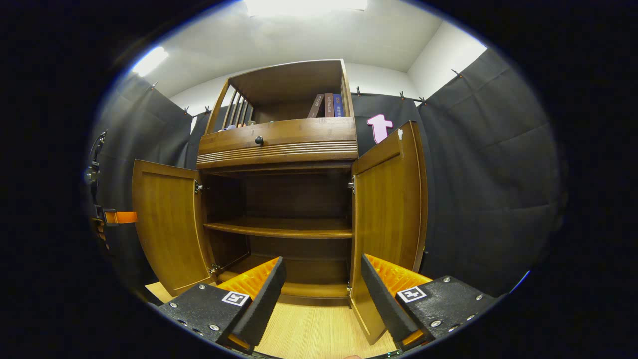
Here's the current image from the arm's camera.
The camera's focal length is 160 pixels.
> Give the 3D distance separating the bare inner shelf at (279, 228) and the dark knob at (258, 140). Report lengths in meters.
roughly 0.336 meters
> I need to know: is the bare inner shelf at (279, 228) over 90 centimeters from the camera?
no
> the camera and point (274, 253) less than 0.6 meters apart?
no
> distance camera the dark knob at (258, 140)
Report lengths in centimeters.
Estimated at 42.6 centimeters.
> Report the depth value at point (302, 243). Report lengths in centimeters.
Approximately 83.2 centimeters.
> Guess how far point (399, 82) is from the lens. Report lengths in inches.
66.8 inches, roughly.
